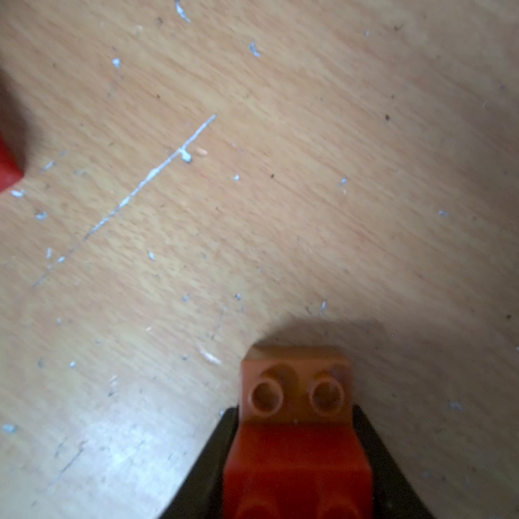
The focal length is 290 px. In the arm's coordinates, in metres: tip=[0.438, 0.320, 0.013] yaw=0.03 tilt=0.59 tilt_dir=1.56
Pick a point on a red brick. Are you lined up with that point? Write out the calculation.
Red brick: pixel (297, 467)
Going straight down, the gripper lands at: (287, 422)
Error right in the image ≈ 0.002 m
Error up in the image ≈ 0.003 m
Image right, in the arm's axes = (cos(yaw), sin(yaw)) = (cos(0.03), sin(0.03)) = (1.000, 0.030)
Image up, in the arm's axes = (-sin(yaw), cos(yaw)) = (-0.030, 1.000)
Move = error right * image right + error up * image up = 0.002 * (1.000, 0.030) + 0.003 * (-0.030, 1.000) = (0.002, 0.003) m
Target = tip + move = (0.438, 0.320) + (0.002, 0.003) = (0.440, 0.323) m
Distance to move = sqrt(0.002^2 + 0.003^2) = 0.004 m
Lined up (within 0.02 m)? 0.004 < 0.02, so yes
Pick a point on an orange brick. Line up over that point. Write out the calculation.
Orange brick: pixel (295, 386)
Going straight down, the gripper lands at: (287, 422)
Error right in the image ≈ 0.002 m
Error up in the image ≈ 0.014 m
Image right, in the arm's axes = (cos(yaw), sin(yaw)) = (cos(0.03), sin(0.03)) = (1.000, 0.030)
Image up, in the arm's axes = (-sin(yaw), cos(yaw)) = (-0.030, 1.000)
Move = error right * image right + error up * image up = 0.002 * (1.000, 0.030) + 0.014 * (-0.030, 1.000) = (0.002, 0.014) m
Target = tip + move = (0.438, 0.320) + (0.002, 0.014) = (0.440, 0.334) m
Distance to move = sqrt(0.002^2 + 0.014^2) = 0.014 m
Lined up to begin with (within 0.02 m)? 0.014 < 0.02, so yes
